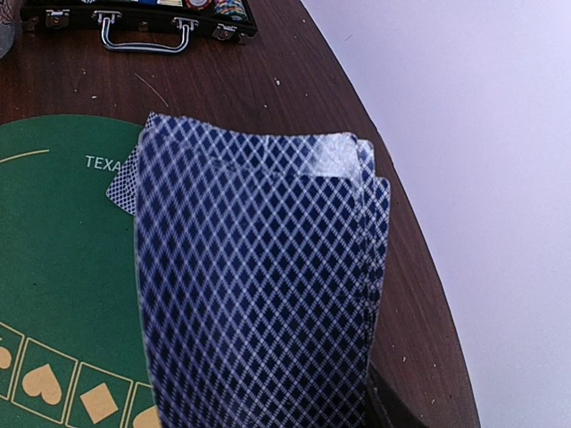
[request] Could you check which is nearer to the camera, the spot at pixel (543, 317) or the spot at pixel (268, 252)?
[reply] The spot at pixel (268, 252).
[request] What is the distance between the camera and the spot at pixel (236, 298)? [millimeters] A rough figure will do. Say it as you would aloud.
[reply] Sixty-four millimetres.
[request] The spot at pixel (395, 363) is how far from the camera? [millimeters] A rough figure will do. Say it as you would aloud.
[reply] Three hundred forty-five millimetres.
